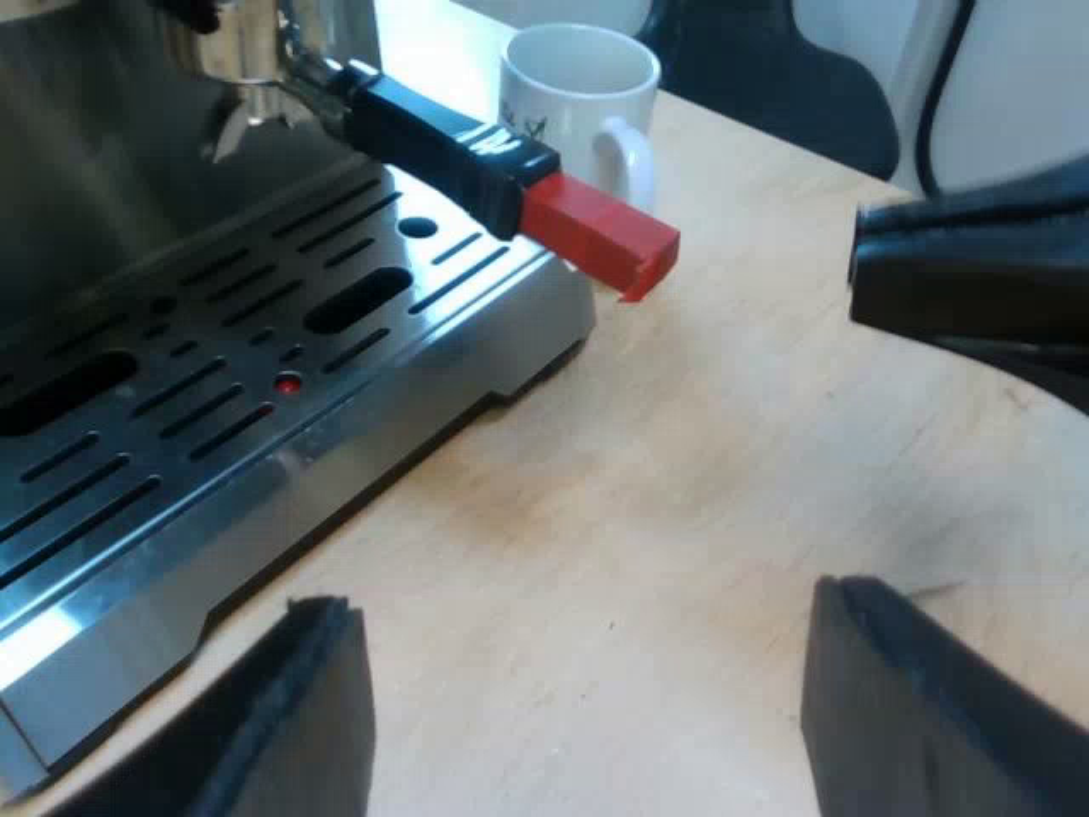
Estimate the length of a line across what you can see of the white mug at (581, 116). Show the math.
True span: about 7.4 cm
Edge pixels: (501, 113), (648, 119)
Apparent span = sqrt((648 - 501)^2 + (119 - 113)^2) = 147 px
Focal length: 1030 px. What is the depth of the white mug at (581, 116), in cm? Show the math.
Depth = focal length * true span / apparent span = 1030 * 7.4 / 147 = 51.9 cm
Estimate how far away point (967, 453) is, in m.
0.483
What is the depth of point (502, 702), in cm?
36.3
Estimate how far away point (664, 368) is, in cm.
50.5
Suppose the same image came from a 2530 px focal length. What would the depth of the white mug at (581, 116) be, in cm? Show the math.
Depth = focal length * true span / apparent span = 2530 * 7.4 / 147 = 127.4 cm
